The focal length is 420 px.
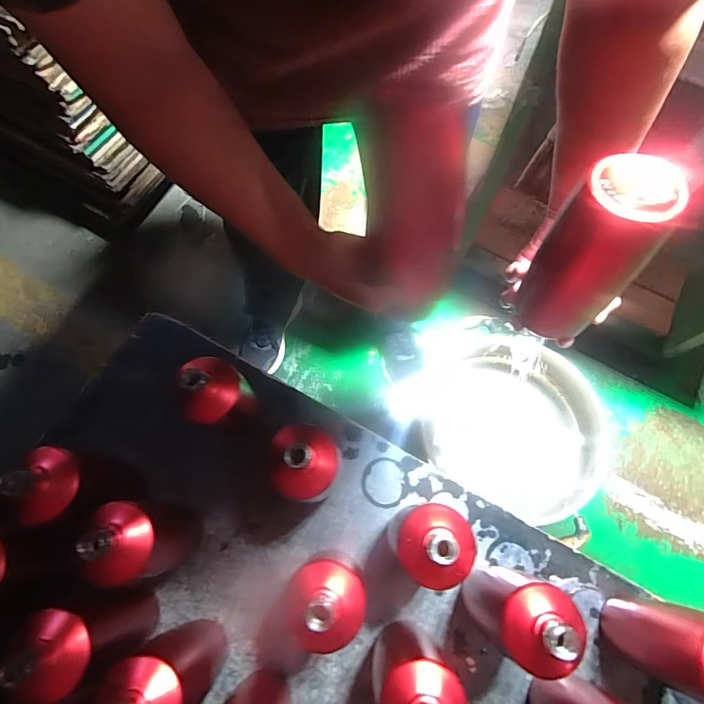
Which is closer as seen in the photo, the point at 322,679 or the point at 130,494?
the point at 322,679

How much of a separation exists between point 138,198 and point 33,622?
940 millimetres

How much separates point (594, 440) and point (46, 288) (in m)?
1.323

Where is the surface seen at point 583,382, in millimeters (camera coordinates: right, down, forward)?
(452, 60, 819)

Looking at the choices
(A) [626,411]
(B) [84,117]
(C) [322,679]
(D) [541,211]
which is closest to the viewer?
(C) [322,679]

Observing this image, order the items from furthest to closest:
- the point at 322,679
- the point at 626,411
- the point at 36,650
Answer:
the point at 626,411
the point at 322,679
the point at 36,650

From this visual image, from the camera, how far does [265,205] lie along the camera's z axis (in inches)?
15.18

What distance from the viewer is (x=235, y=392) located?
0.483 metres

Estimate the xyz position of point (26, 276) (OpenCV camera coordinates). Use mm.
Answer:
(-851, -197, 1096)

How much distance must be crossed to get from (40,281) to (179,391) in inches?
28.02

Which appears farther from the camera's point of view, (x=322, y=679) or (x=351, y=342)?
(x=351, y=342)

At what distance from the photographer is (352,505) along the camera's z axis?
0.595 metres

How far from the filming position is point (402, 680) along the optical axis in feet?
1.270

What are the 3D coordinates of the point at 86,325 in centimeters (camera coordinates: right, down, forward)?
(-67.2, -6.7, 106.4)

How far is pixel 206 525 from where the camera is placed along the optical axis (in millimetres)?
588

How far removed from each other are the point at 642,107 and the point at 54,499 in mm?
654

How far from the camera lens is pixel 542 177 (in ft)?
3.711

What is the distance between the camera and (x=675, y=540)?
877mm

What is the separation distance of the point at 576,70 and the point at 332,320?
731mm

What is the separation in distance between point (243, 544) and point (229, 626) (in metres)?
0.096

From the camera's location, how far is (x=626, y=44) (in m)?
0.315

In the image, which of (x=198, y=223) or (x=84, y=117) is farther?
(x=198, y=223)

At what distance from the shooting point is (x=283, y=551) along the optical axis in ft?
1.871
